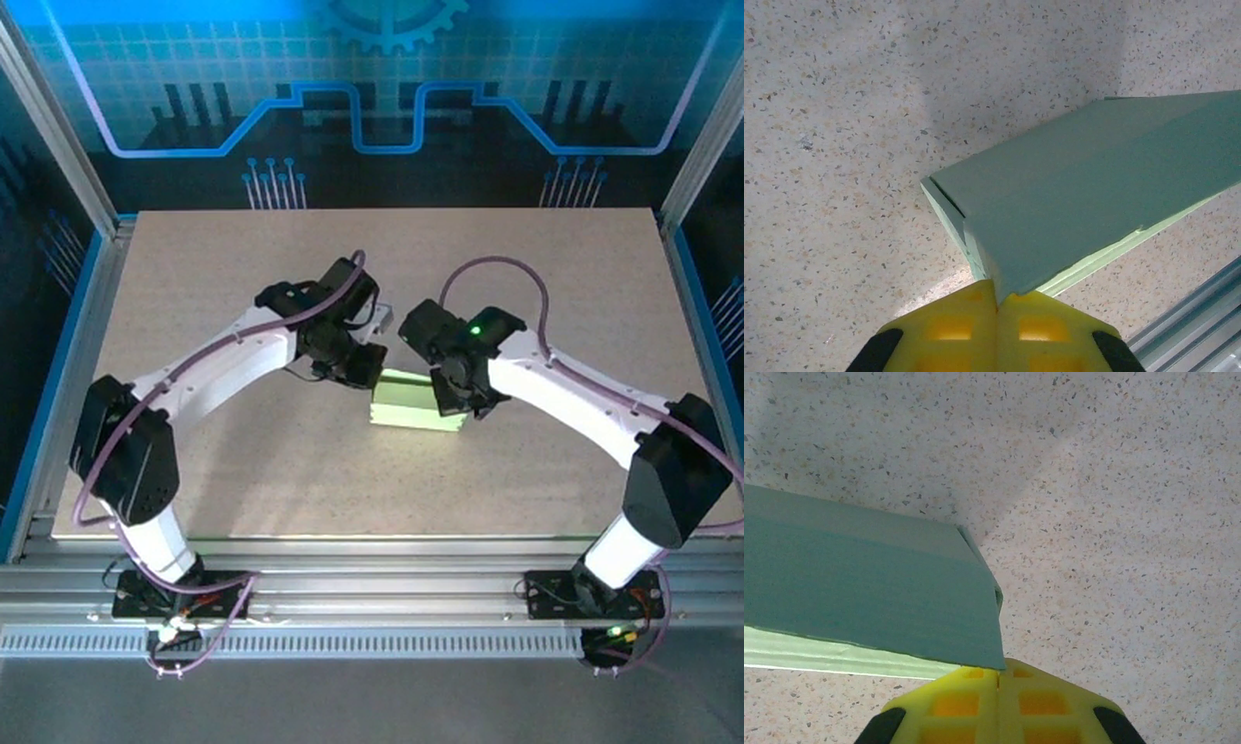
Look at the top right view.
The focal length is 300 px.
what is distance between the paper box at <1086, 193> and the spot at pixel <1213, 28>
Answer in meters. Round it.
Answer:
approx 0.26m
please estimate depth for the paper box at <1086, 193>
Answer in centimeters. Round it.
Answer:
Looks like 11cm.
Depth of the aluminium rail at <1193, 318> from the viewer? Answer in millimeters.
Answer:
Depth: 311mm.
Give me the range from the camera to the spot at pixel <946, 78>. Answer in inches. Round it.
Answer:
The camera is 8in from the spot at pixel <946, 78>.
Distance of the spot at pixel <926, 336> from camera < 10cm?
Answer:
Yes
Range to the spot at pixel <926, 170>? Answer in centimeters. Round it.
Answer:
Roughly 21cm from the viewpoint.
